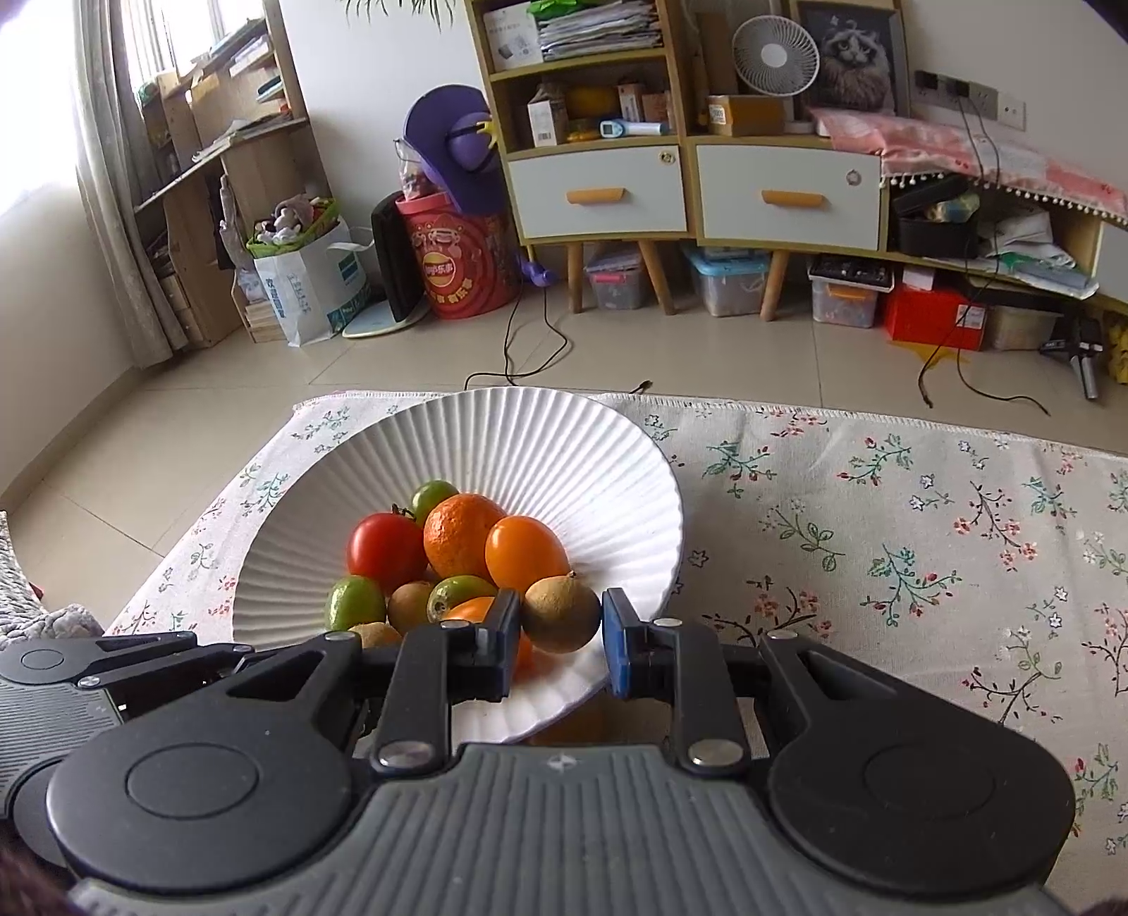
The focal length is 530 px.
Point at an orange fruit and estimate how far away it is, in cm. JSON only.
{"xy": [522, 548], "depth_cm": 19.7}
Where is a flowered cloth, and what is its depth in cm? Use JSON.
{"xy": [965, 561], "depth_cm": 19.6}
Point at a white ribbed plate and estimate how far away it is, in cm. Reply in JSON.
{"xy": [562, 459], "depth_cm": 25.9}
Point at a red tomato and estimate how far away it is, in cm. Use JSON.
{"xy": [385, 545], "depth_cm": 22.2}
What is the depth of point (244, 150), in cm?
114.0
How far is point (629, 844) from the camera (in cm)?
4.0
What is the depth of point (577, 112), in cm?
92.4
